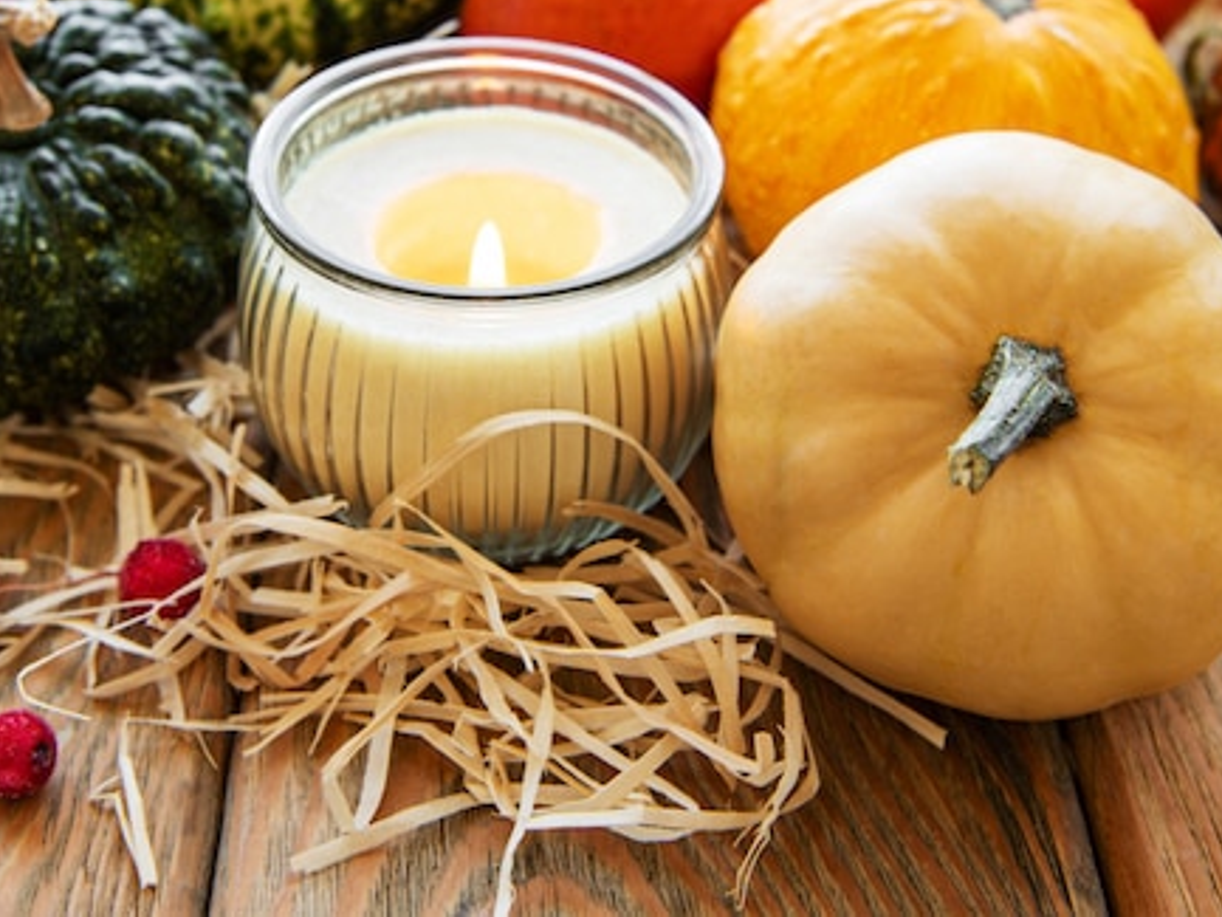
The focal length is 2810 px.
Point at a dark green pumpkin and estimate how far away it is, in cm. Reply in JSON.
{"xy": [15, 204], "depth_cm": 55.8}
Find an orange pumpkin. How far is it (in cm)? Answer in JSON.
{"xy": [938, 66], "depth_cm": 57.0}
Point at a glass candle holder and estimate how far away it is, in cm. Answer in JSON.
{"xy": [486, 286], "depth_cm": 52.6}
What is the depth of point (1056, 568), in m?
0.48
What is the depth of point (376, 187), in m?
0.55
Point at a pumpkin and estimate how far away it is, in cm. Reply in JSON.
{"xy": [1048, 433], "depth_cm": 48.6}
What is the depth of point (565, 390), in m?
0.52
